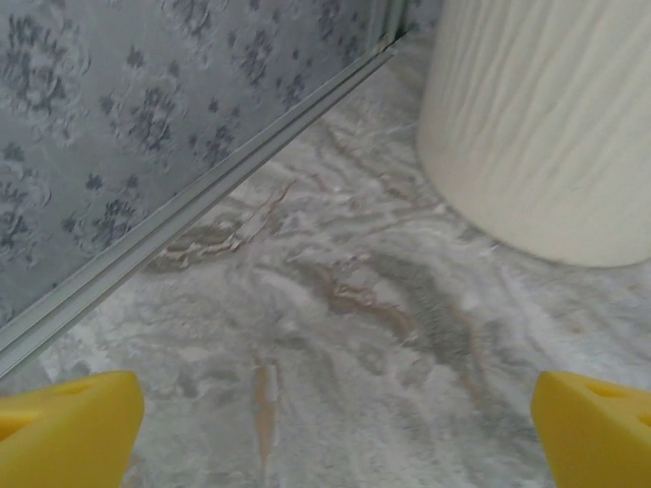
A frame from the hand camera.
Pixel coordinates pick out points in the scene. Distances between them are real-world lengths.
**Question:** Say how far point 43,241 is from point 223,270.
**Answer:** ~116 mm

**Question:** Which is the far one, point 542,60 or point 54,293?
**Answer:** point 54,293

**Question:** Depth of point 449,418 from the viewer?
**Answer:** ~207 mm

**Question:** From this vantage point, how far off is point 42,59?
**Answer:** ~200 mm

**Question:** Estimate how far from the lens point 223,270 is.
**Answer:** ~250 mm

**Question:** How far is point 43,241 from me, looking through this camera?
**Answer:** ~250 mm

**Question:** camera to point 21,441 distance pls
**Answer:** ~61 mm

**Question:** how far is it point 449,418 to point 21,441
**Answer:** ~192 mm

